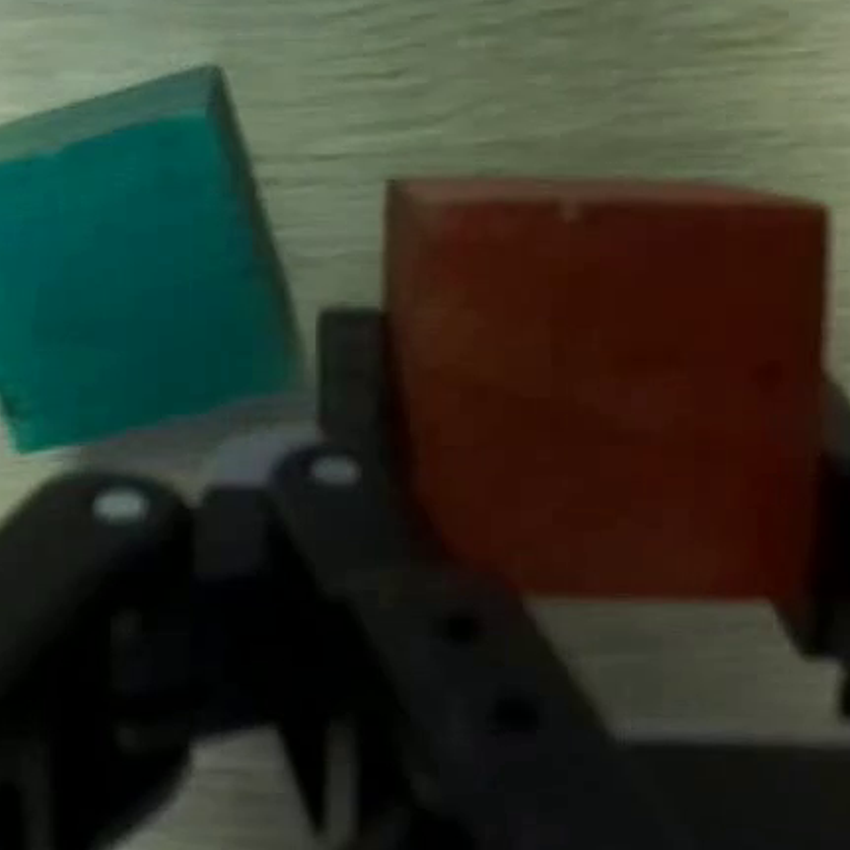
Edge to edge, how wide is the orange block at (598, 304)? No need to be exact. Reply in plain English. Somewhere near 4 cm.
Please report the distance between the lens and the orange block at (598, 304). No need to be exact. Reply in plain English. 14 cm, roughly.
